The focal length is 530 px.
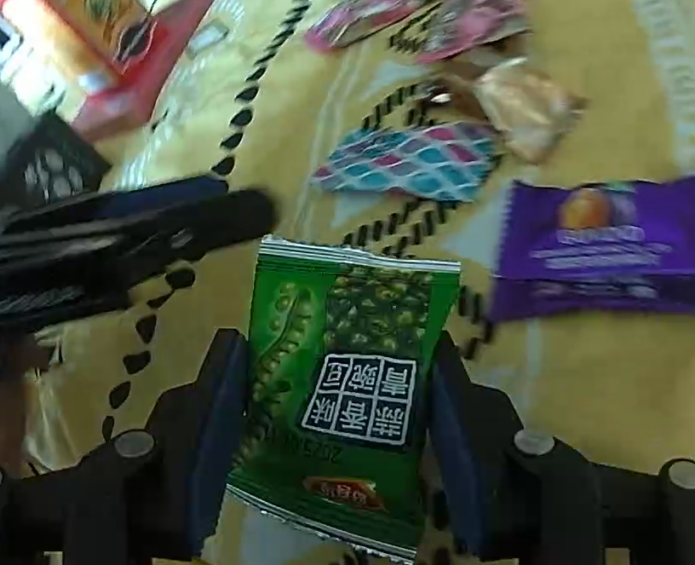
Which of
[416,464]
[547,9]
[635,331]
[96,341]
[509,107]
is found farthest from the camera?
[96,341]

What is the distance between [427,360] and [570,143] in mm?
116

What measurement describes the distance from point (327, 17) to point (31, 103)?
0.512 meters

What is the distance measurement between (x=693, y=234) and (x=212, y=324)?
7.42 inches

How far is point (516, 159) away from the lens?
0.608ft

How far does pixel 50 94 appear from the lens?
55.5 centimetres

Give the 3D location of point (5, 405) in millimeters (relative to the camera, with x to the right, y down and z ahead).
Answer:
(-121, 48, 156)

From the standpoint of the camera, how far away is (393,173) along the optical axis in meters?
0.204

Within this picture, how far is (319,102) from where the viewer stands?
269 mm

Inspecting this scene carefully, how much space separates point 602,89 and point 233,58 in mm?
267

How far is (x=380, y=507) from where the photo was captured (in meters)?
0.104

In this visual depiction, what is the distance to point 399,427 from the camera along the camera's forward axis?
0.344ft

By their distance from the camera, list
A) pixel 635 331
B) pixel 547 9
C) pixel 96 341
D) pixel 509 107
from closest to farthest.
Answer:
pixel 635 331
pixel 509 107
pixel 547 9
pixel 96 341

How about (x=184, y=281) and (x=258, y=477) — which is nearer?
(x=258, y=477)

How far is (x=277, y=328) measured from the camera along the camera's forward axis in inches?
4.53

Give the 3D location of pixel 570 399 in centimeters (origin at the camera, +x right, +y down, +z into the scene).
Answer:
(6.0, 3.3, 13.1)

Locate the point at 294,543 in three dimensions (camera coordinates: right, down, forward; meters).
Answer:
(-0.014, 0.075, 0.135)

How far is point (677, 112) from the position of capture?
0.508 ft

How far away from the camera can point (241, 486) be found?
116mm

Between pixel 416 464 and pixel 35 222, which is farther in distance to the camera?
pixel 35 222

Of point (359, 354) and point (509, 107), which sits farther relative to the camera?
point (509, 107)

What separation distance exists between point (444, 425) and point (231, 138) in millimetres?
245

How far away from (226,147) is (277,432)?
219 mm
